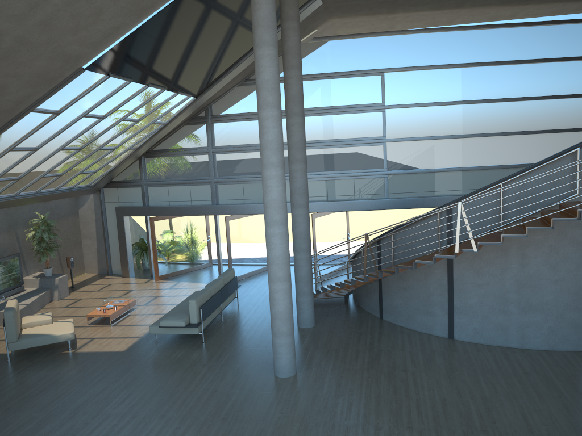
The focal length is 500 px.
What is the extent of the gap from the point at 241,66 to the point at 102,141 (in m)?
3.86

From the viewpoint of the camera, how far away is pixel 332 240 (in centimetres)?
1484

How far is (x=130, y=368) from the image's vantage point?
9072mm

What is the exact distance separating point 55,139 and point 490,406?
937 centimetres

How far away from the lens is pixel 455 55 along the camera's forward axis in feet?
44.0

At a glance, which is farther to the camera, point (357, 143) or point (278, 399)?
point (357, 143)

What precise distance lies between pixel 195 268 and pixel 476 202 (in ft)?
33.2

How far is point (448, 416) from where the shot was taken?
6.87m

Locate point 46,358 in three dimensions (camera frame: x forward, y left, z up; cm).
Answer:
(974, 472, -272)

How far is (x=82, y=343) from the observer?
34.2 feet

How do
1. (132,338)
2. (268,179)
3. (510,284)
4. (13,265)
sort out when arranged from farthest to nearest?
(13,265), (132,338), (510,284), (268,179)

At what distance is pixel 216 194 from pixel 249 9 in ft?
20.8

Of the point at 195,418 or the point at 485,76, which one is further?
the point at 485,76

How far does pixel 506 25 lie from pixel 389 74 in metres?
3.25

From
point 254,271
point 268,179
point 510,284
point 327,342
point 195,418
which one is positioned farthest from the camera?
point 254,271

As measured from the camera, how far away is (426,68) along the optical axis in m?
13.4

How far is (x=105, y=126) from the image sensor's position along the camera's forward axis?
11.3 meters

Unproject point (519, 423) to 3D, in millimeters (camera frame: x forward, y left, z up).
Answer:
(6614, -3002, -2704)

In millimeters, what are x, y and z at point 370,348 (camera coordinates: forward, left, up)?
(9367, -1484, -2424)

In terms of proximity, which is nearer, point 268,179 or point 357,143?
point 268,179

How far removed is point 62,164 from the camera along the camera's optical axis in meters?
12.1

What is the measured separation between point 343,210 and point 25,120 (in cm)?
808

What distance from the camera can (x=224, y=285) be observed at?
1169 cm
